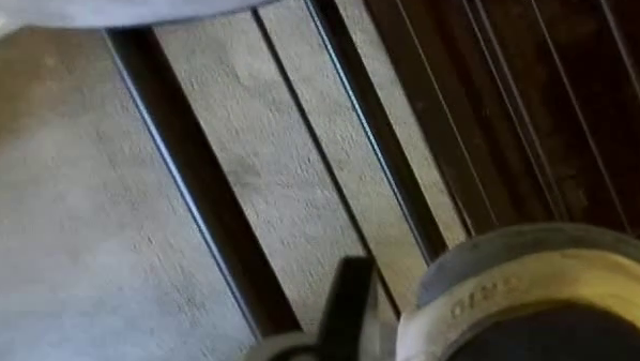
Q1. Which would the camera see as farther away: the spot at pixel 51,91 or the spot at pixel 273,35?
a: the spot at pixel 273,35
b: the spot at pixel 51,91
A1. b: the spot at pixel 51,91

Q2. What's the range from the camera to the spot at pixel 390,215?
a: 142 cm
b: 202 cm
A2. a: 142 cm

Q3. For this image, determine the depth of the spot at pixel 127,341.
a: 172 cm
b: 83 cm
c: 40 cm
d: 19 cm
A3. a: 172 cm

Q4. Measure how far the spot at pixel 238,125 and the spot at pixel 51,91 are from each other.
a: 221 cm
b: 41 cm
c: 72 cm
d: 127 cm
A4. b: 41 cm

